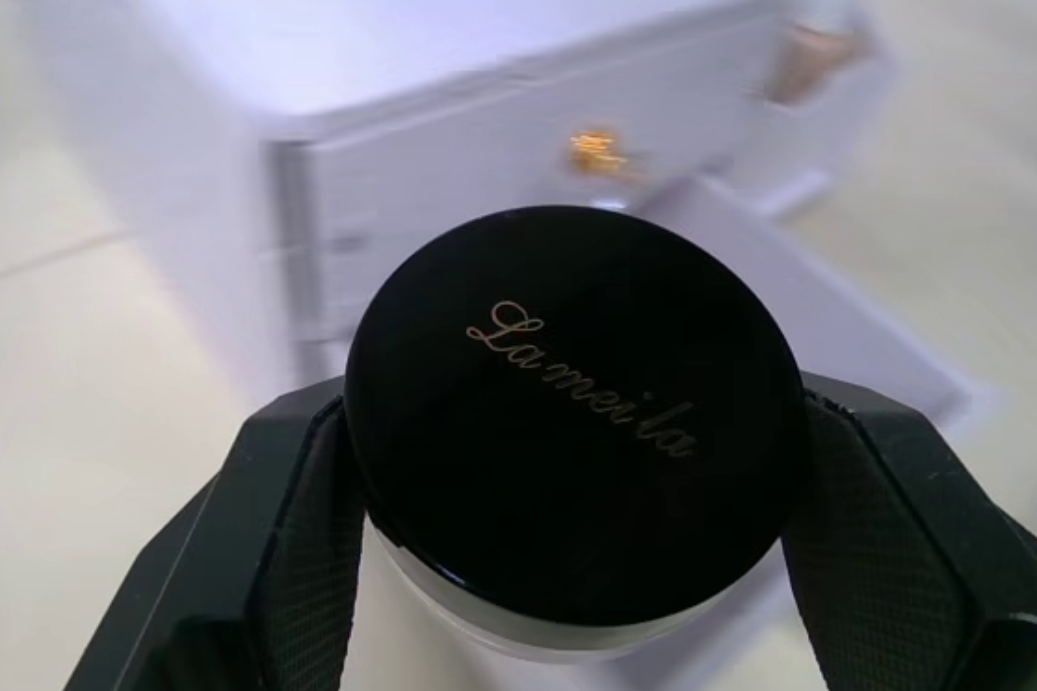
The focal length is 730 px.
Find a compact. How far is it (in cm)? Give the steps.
Position in the image: (573, 394)
Edges: (435, 241), (705, 601)
Size in pixels = sqrt((705 - 435)**2 + (601 - 241)**2) = 450 px
Actual size ~ 5.0 cm
Depth = focal length * actual size / size in pixels = 730 * 5.0 / 450 = 8.1 cm
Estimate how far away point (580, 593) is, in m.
0.07
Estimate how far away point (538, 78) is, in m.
0.16
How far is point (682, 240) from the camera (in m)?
0.09
